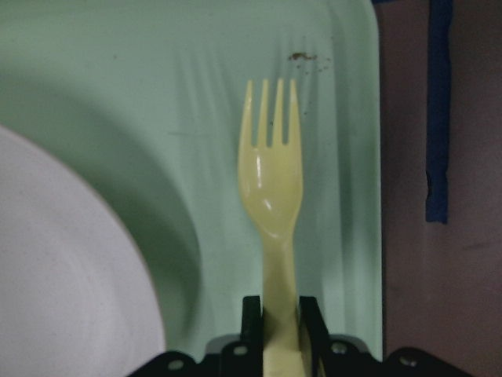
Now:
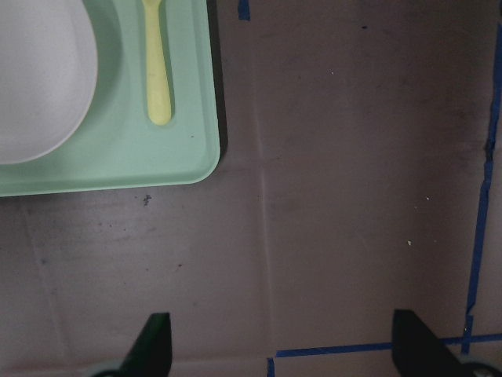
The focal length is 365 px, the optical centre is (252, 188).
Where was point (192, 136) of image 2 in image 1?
out of view
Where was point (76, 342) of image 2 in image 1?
out of view
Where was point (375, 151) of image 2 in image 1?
out of view
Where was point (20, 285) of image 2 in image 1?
out of view
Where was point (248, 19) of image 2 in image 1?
[444, 220]
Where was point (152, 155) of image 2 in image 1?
out of view
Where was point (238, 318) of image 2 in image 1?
out of view
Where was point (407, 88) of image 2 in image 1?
out of view
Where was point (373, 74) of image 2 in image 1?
out of view
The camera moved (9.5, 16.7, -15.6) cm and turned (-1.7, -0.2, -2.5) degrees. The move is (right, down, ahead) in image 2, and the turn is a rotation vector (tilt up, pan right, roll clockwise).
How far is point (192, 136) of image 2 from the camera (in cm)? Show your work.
Same point in image 1: out of view, so can't triangulate
Estimated depth ≈ 35.8 cm
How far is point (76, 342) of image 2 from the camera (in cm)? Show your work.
Same point in image 1: out of view, so can't triangulate
Estimated depth ≈ 42.9 cm
